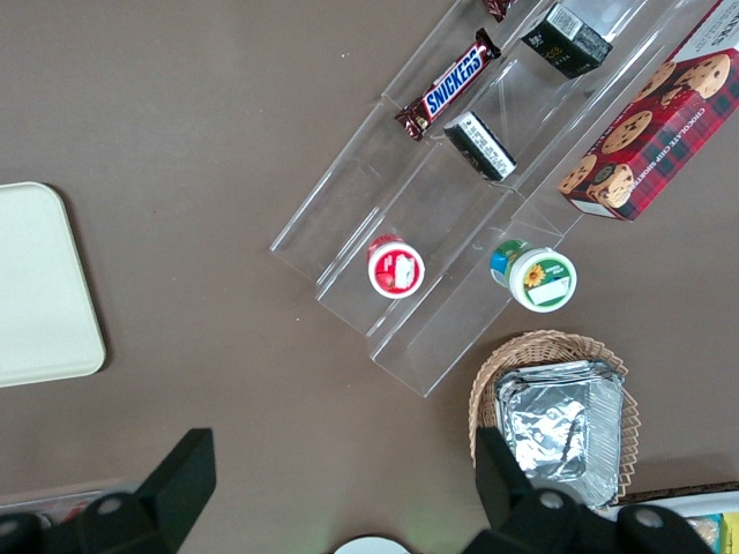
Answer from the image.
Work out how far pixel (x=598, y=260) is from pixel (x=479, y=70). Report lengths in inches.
A string stretched from pixel (x=598, y=260) to pixel (x=479, y=70) would measure 12.2 inches.
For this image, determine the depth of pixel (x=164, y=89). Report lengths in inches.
Along the camera's viewing axis, pixel (x=164, y=89) is 21.4 inches out.
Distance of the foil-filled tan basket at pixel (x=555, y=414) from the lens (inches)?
The foil-filled tan basket at pixel (x=555, y=414) lies at roughly 24.2 inches from the camera.
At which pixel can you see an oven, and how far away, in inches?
I can't see the oven here.
